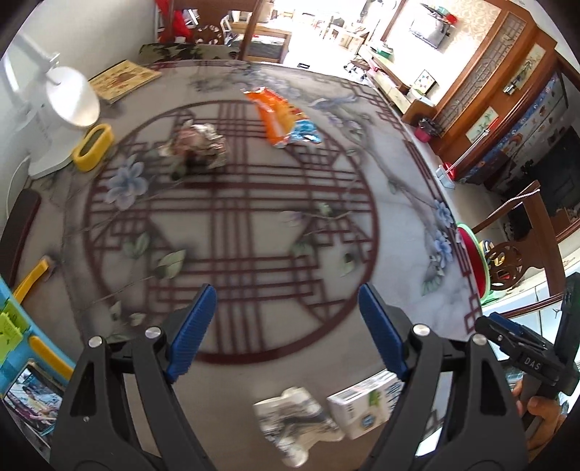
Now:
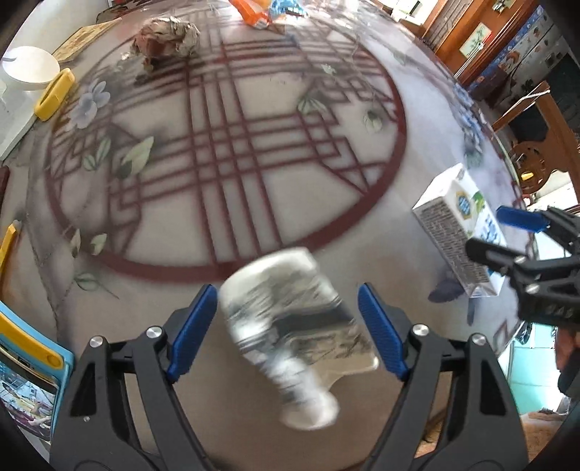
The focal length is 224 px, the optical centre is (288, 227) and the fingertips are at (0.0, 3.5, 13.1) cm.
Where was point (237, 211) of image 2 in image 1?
[239, 325]
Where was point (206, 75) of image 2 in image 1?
[228, 201]
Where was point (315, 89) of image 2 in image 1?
[309, 232]
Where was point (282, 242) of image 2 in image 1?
[264, 348]
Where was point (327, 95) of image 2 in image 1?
[316, 239]
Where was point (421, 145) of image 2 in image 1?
[381, 282]
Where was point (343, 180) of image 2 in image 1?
[311, 313]
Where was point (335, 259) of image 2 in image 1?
[294, 363]
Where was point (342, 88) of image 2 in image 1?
[330, 231]
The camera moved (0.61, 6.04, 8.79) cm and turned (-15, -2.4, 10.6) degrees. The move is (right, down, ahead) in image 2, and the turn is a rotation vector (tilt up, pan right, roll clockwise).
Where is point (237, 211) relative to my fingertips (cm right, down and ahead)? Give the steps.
Same point in image 1: (239, 325)
Lens distortion: too large to triangulate
Estimated depth ≈ 14.4 cm
Right of the camera = (x - centre x) * depth / focal length = (237 - 288) * 14.4 / 224 = -3.3 cm
Down from the camera = (y - centre y) * depth / focal length = (211 - 227) * 14.4 / 224 = -1.0 cm
Offset = (right, down, depth) - fingertips = (-3.3, -1.0, 14.4) - (0.0, 3.5, 13.1) = (-3.3, -4.5, 1.3) cm
Would closing now pinch that exact spot? no
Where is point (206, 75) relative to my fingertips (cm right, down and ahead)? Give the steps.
Same point in image 1: (228, 201)
Lens distortion: too large to triangulate
Estimated depth ≈ 17.3 cm
Right of the camera ≈ -8.1 cm
Down from the camera ≈ -15.1 cm
Offset = (right, down, depth) - fingertips = (-8.1, -15.1, 17.3) - (0.0, 3.5, 13.1) = (-8.1, -18.6, 4.2) cm
Would closing now pinch that exact spot? no
